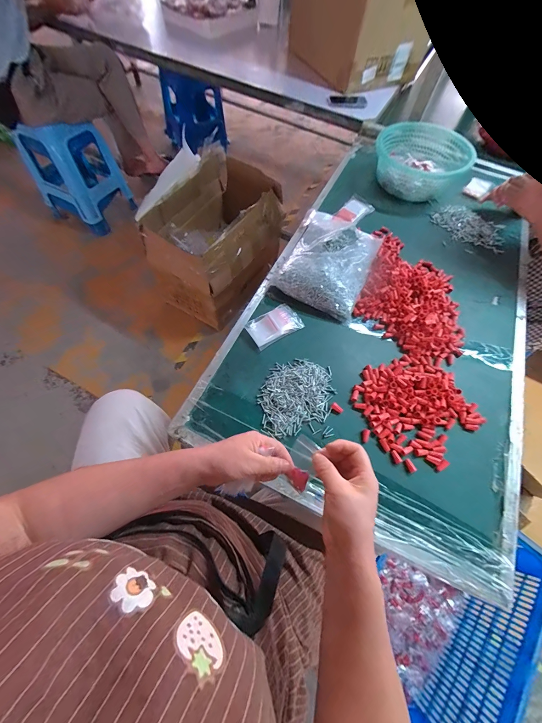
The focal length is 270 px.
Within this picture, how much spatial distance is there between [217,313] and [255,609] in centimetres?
118.8

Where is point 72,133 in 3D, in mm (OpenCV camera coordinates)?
(-994, -1141, 1354)

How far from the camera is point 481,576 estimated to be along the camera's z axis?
41.2 cm

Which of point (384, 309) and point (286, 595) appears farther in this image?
point (384, 309)

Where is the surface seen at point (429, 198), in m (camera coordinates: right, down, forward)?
(0.484, -0.498, 0.827)

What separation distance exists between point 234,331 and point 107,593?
0.46 meters

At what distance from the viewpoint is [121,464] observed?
1.102 ft

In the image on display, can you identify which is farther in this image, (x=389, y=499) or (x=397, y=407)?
(x=397, y=407)

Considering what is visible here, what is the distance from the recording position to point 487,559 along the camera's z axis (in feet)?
1.39

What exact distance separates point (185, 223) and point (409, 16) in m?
1.18

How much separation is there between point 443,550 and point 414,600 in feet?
2.45

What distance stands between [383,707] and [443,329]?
1.956 ft

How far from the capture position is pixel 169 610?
0.666 ft

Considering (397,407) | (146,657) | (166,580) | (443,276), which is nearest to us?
(146,657)

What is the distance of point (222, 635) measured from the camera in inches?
8.22

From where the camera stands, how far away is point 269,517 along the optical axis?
494 millimetres

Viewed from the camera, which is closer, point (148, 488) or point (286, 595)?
point (148, 488)

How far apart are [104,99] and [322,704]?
221.2 centimetres

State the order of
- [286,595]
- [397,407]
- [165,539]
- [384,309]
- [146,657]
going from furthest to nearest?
[384,309] → [397,407] → [286,595] → [165,539] → [146,657]

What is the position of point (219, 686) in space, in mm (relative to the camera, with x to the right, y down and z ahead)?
(-34, 214, 178)

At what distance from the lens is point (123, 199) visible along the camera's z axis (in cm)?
173.6

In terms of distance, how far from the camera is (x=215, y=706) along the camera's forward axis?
16.8 centimetres

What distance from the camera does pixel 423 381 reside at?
0.54 metres
